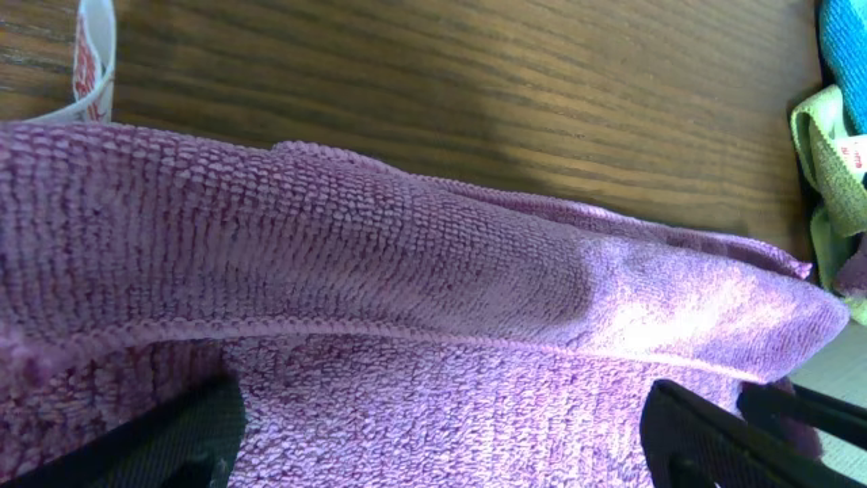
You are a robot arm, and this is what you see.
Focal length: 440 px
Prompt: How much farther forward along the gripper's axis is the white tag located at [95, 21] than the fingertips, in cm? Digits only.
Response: 2.3

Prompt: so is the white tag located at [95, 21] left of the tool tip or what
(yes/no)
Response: yes

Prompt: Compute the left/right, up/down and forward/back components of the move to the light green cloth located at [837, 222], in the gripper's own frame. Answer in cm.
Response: 23.1 right, 2.7 down, 16.1 forward

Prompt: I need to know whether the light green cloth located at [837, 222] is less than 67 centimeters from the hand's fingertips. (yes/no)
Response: yes

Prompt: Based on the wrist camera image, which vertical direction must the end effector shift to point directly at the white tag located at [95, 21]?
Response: up

